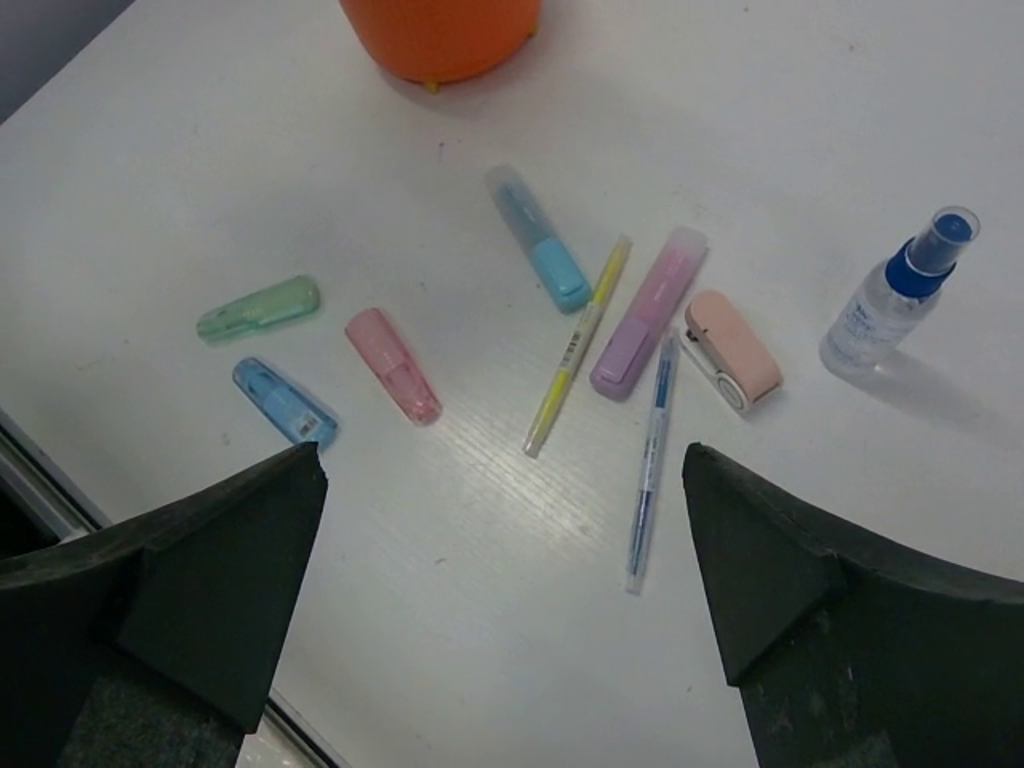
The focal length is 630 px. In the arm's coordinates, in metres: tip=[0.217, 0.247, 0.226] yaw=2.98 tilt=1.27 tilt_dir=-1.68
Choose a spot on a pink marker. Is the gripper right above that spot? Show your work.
Pink marker: at (616, 372)
Spot straight below the gripper: (585, 562)
Offset right in the image: about 0.023 m
Offset up in the image: about 0.103 m
Image right, in the arm's axes = (cos(yaw), sin(yaw)) = (cos(2.98), sin(2.98)) = (-0.987, 0.161)
Image up, in the arm's axes = (-sin(yaw), cos(yaw)) = (-0.161, -0.987)
Move = offset right * image right + offset up * image up = 0.023 * (-0.987, 0.161) + 0.103 * (-0.161, -0.987) = (-0.039, -0.098) m
New position = tip + move = (0.217, 0.247) + (-0.039, -0.098) = (0.178, 0.149) m
Length of the move = sqrt((-0.039)^2 + (-0.098)^2) = 0.105 m
Lined up (within 0.02 m)? 0.105 >= 0.02, so no
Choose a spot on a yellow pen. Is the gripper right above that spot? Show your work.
Yellow pen: at (549, 408)
Spot straight below the gripper: (585, 562)
Offset right in the image: about -0.017 m
Offset up in the image: about 0.087 m
Image right, in the arm's axes = (cos(yaw), sin(yaw)) = (cos(2.98), sin(2.98)) = (-0.987, 0.161)
Image up, in the arm's axes = (-sin(yaw), cos(yaw)) = (-0.161, -0.987)
Move = offset right * image right + offset up * image up = -0.017 * (-0.987, 0.161) + 0.087 * (-0.161, -0.987) = (0.003, -0.089) m
New position = tip + move = (0.217, 0.247) + (0.003, -0.089) = (0.220, 0.158) m
Length of the move = sqrt(0.003^2 + (-0.089)^2) = 0.089 m
Lined up (within 0.02 m)? 0.089 >= 0.02, so no
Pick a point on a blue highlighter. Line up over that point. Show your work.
Blue highlighter: at (552, 263)
Spot straight below the gripper: (585, 562)
Offset right in the image: about -0.013 m
Offset up in the image: about 0.177 m
Image right, in the arm's axes = (cos(yaw), sin(yaw)) = (cos(2.98), sin(2.98)) = (-0.987, 0.161)
Image up, in the arm's axes = (-sin(yaw), cos(yaw)) = (-0.161, -0.987)
Move = offset right * image right + offset up * image up = -0.013 * (-0.987, 0.161) + 0.177 * (-0.161, -0.987) = (-0.016, -0.177) m
New position = tip + move = (0.217, 0.247) + (-0.016, -0.177) = (0.201, 0.070) m
Length of the move = sqrt((-0.016)^2 + (-0.177)^2) = 0.178 m
Lined up before the move (within 0.02 m)? 0.178 >= 0.02, so no
